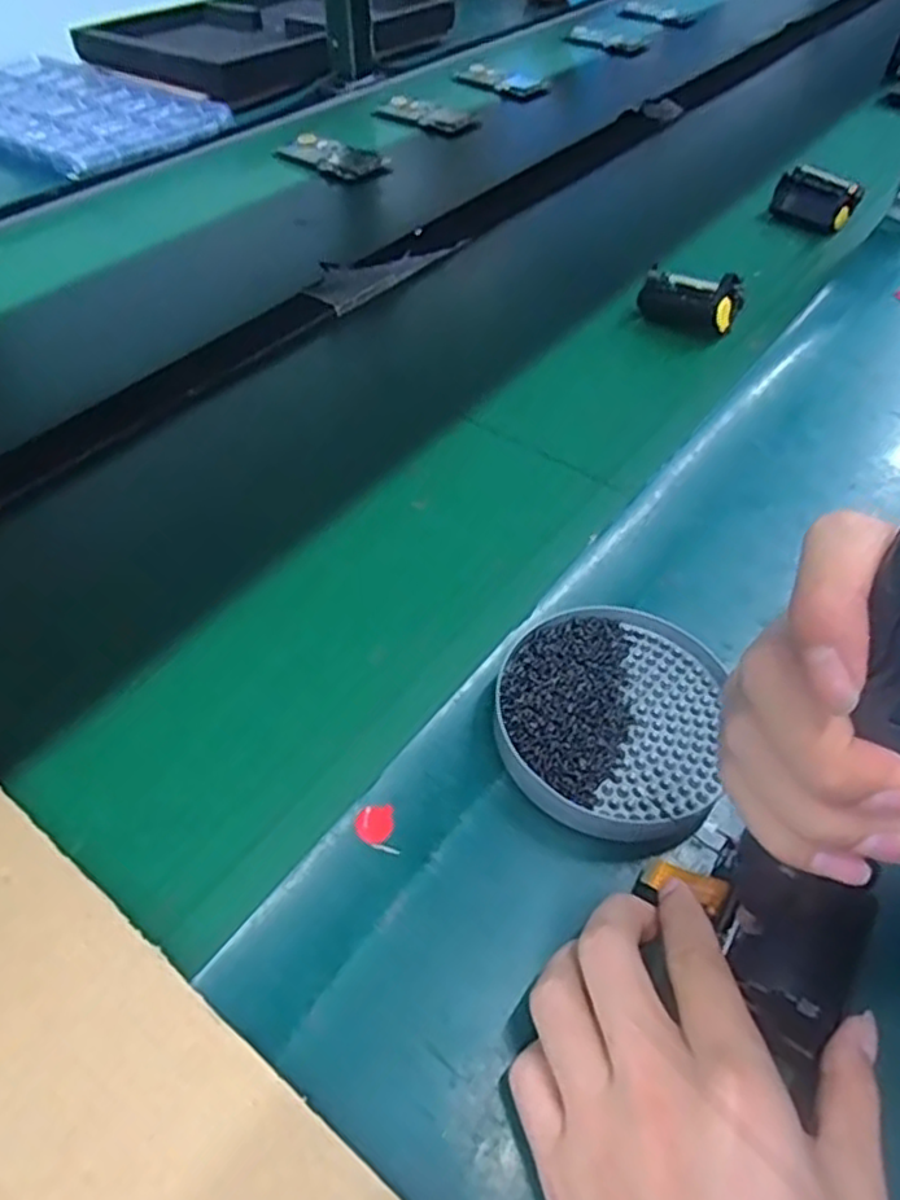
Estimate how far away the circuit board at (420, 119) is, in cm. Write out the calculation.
Edges: (382, 104), (473, 130)
Physical span ≈ 11.5 cm
Apparent span = √((473 − 382)² + (130 − 104)²) = 95 px
Focal length ≈ 790 px
Depth = focal length × physical span ÷ apparent span = 790 × 11.5 ÷ 95 = 95.6 cm
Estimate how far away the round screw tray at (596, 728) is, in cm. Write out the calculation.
Edges: (609, 607), (609, 842)
Physical span ≈ 11.1 cm
Apparent span = 842 − 607 = 235 px
Depth = focal length × physical span ÷ apparent span = 790 × 11.1 ÷ 235 = 37.3 cm
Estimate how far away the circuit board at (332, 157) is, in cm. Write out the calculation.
Edges: (284, 146), (383, 175)
Physical span ≈ 11.2 cm
Apparent span = √((383 − 284)² + (175 − 146)²) = 103 px
Depth = focal length × physical span ÷ apparent span = 790 × 11.2 ÷ 103 = 85.9 cm
